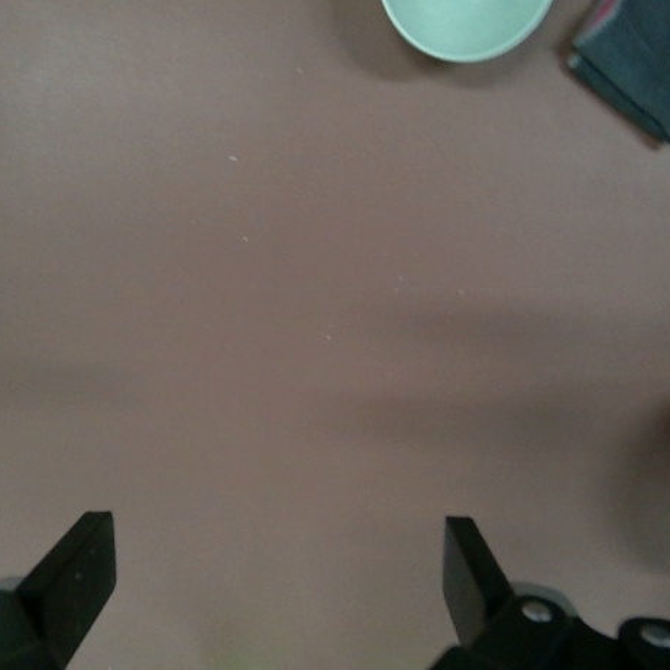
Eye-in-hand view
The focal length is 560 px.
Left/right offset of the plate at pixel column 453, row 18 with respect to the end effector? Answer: Right by 11.1cm.
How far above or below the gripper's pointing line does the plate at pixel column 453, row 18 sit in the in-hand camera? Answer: Up by 25.5cm.
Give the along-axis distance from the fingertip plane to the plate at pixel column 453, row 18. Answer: 27.4cm.
